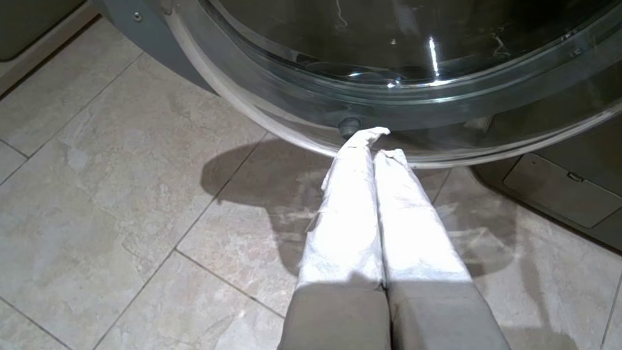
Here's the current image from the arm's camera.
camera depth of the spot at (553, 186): 73 cm
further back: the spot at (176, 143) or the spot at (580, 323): The spot at (176, 143)
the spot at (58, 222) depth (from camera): 83 cm
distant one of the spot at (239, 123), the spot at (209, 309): The spot at (239, 123)
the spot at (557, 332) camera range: 71 cm
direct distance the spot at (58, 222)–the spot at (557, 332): 88 cm
